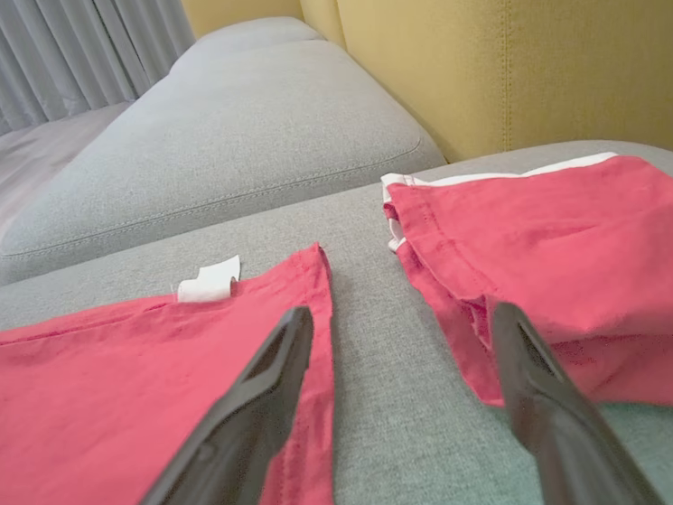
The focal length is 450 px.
Measure the point at 426,33 to the point at 82,482, straight line. In cm, please. No need to be exact. 63 centimeters
Estimate depth: the point at 426,33. In cm, please. No need to be exact. 62 centimeters
How far back is the point at 82,482 relative to the point at 520,416, as seen by the camera? In cm, please. No need to be exact. 8 centimeters
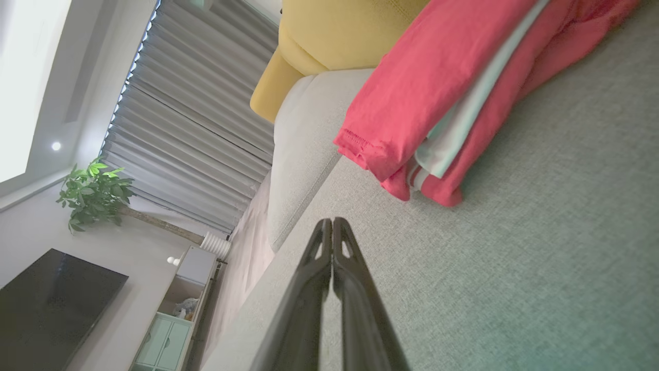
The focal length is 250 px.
Measure the point at 541,114 to the point at 538,80, straight line. In cm, please. No need to be exact. 2 centimeters
Estimate depth: the point at 541,114. In cm, please. No need to be exact. 15 centimeters
